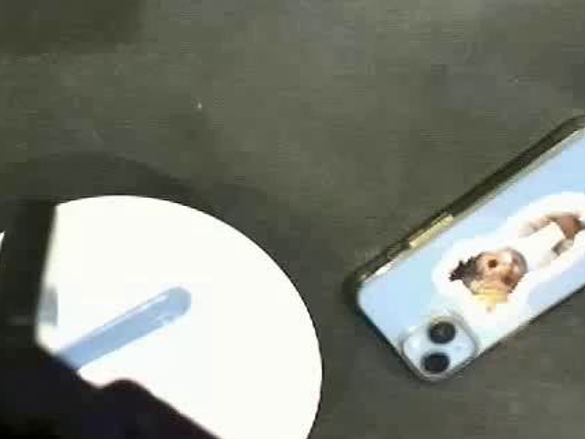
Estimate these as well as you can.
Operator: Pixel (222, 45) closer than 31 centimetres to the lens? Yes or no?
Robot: No.
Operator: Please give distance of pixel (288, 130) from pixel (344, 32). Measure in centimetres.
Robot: About 5.8 centimetres.
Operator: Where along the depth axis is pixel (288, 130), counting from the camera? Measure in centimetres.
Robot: About 52.1 centimetres from the camera.
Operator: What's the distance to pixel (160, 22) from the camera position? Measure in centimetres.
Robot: 49.6 centimetres, roughly.
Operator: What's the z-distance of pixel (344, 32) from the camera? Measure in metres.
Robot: 0.506 metres or so.
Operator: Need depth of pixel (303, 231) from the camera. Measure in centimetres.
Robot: Depth: 54.1 centimetres.
